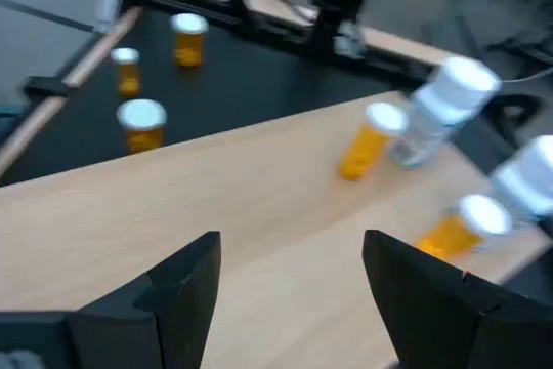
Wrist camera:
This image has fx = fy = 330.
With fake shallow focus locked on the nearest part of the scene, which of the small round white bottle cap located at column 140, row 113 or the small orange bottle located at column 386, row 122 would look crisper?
the small orange bottle
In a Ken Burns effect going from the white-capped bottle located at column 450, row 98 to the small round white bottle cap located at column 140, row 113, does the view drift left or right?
left
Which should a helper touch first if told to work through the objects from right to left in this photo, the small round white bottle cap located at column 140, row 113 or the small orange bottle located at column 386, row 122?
the small orange bottle
